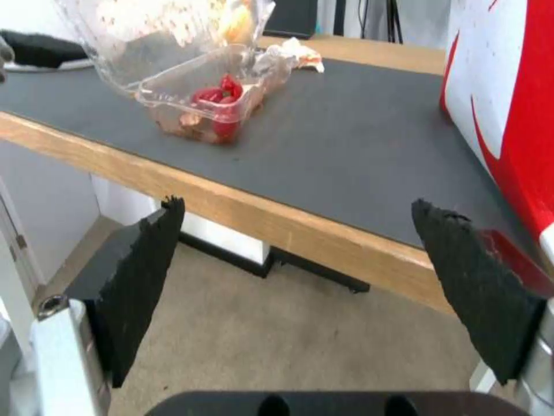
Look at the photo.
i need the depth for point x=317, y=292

1181 millimetres

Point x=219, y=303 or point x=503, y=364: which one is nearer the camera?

point x=503, y=364

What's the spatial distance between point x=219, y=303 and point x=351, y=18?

1554 millimetres

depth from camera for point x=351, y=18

1812 millimetres

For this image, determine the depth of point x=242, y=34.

438 millimetres

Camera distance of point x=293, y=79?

402 millimetres

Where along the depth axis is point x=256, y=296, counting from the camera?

1151 millimetres

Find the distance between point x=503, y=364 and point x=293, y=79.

368 millimetres

